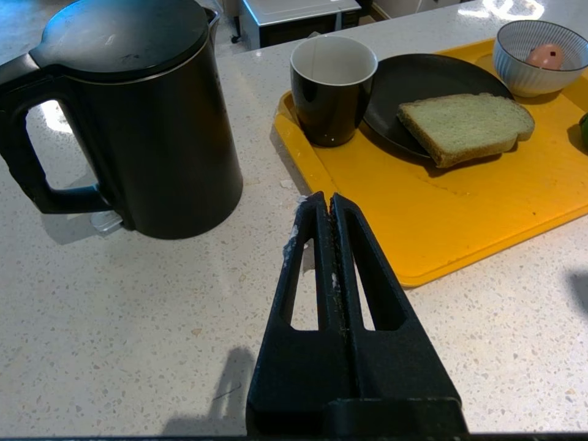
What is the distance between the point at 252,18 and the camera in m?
1.732

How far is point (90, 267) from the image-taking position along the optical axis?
0.373 metres

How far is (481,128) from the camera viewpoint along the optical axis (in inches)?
17.43

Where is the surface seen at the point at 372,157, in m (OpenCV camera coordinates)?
(0.090, -0.074, 0.459)

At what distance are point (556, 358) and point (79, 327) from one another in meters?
0.412

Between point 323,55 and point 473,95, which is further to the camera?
point 473,95

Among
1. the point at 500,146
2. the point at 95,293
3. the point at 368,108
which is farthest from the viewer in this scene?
the point at 368,108

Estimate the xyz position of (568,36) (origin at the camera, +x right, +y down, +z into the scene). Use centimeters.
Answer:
(35.8, -24.0, 51.3)

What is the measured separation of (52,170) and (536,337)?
525mm

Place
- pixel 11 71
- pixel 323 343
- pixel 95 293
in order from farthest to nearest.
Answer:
1. pixel 95 293
2. pixel 11 71
3. pixel 323 343

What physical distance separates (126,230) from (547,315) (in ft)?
1.345

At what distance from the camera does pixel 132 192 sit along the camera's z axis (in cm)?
34.2

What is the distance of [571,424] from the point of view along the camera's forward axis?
0.991 ft

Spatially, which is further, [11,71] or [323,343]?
[11,71]

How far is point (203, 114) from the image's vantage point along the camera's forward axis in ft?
1.014

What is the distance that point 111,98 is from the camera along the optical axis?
26.5 centimetres

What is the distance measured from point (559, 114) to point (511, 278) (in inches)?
10.65

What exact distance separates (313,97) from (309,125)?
0.042 m

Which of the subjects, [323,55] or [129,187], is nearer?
[129,187]

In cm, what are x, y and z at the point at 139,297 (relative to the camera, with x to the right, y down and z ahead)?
(-14.3, 7.0, 35.7)

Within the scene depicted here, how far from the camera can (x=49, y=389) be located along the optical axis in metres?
0.309

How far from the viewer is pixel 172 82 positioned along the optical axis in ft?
0.884

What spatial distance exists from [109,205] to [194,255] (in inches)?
3.55
